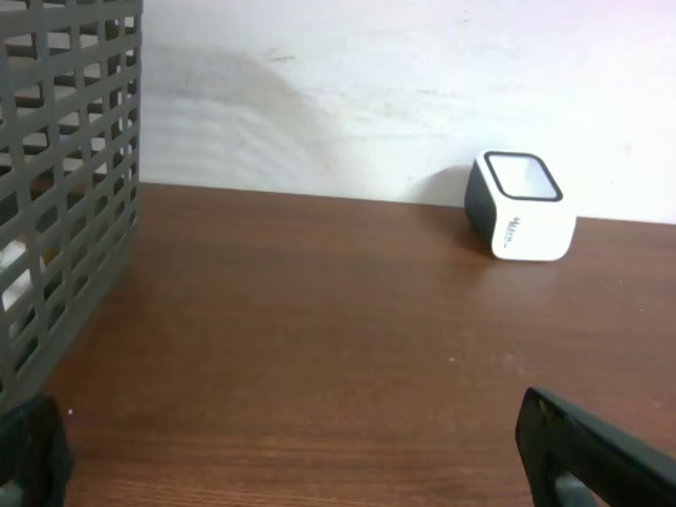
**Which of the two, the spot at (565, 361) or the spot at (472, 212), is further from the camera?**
spot at (472, 212)

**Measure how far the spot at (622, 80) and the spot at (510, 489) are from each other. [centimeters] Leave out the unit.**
51.6

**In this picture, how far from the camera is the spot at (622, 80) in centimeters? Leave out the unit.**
58.0

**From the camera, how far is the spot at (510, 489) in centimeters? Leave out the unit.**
28.0

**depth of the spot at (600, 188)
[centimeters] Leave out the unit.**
65.2

